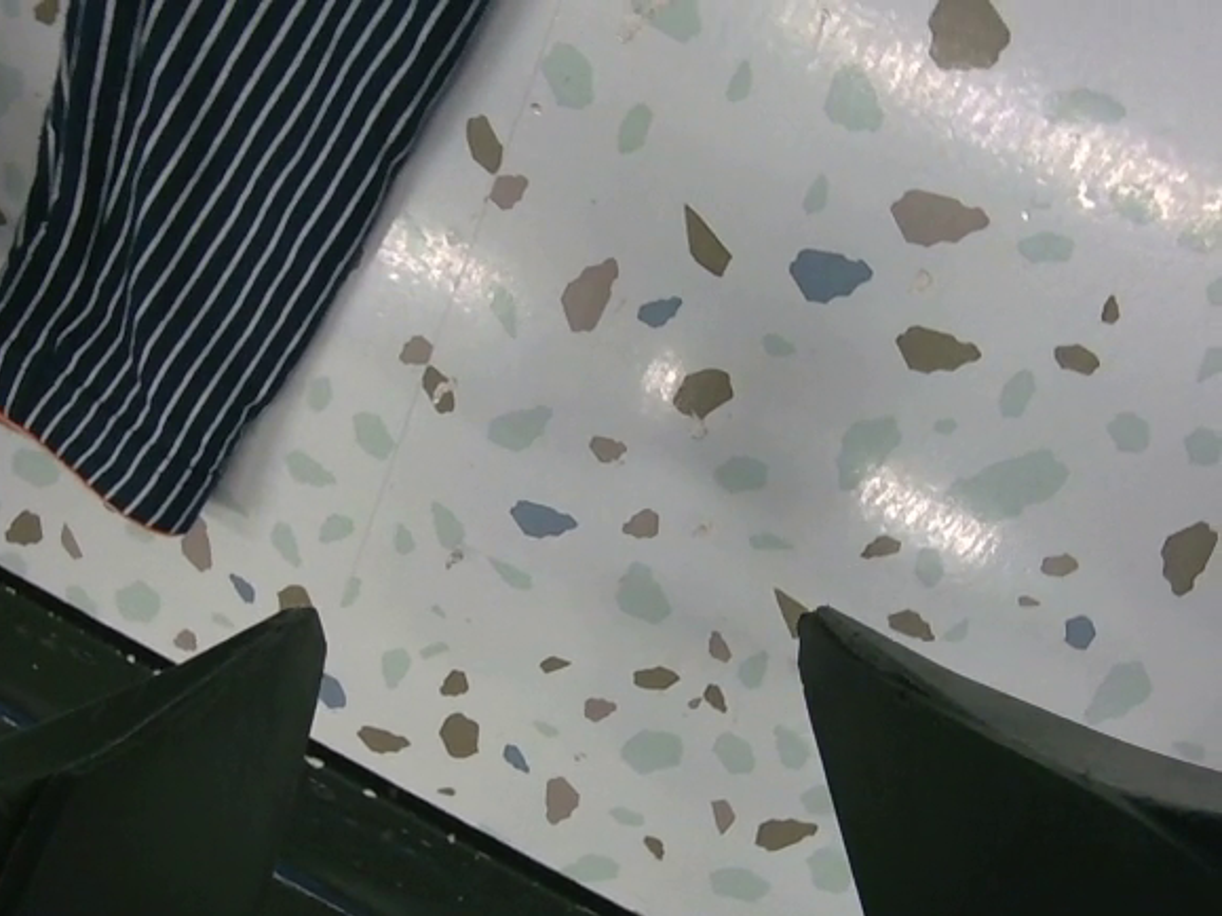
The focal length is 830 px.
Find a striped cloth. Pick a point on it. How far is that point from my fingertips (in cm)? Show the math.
Where the fingertips would meet: at (555, 619), depth ≈ 14.9 cm
Striped cloth: at (224, 142), depth ≈ 21.2 cm
Ahead = object depth - fingertip depth = 21.2 - 14.9 = 6.3 cm
Right of the fingertips ≈ -8.6 cm
Down from the fingertips ≈ -11.5 cm
Total distance = √(ahead² + right² + down²) = √(6.3² + (-8.6)² + (-11.5)²) = 15.7 cm
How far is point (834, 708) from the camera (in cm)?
12.9
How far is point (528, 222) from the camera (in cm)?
21.6
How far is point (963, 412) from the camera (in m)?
0.21
